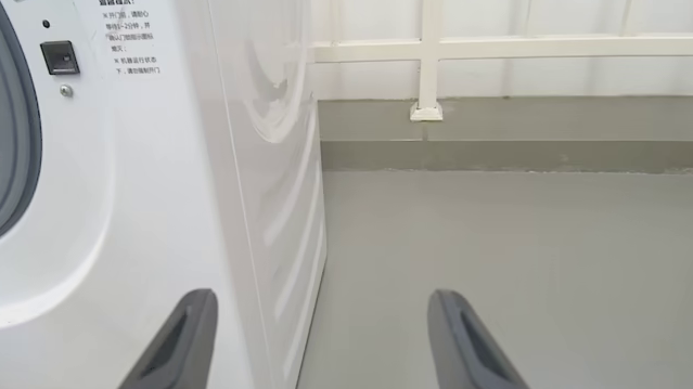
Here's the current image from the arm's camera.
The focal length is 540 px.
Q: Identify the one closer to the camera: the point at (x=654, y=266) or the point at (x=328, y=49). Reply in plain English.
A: The point at (x=654, y=266) is closer to the camera.
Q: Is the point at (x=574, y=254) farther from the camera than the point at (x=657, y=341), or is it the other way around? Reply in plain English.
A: The point at (x=574, y=254) is deeper.
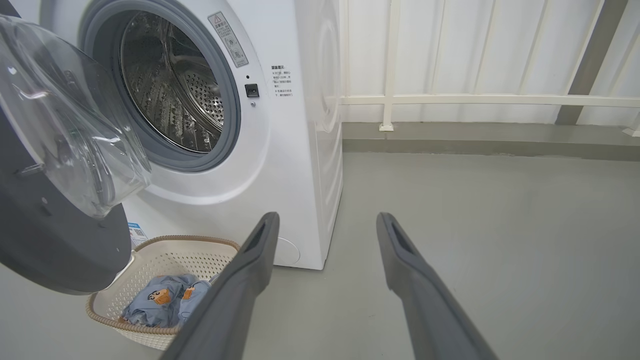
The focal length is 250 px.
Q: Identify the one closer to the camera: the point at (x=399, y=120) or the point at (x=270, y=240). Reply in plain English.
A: The point at (x=270, y=240) is closer to the camera.
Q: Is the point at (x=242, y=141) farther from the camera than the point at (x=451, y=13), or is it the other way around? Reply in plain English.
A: The point at (x=451, y=13) is deeper.
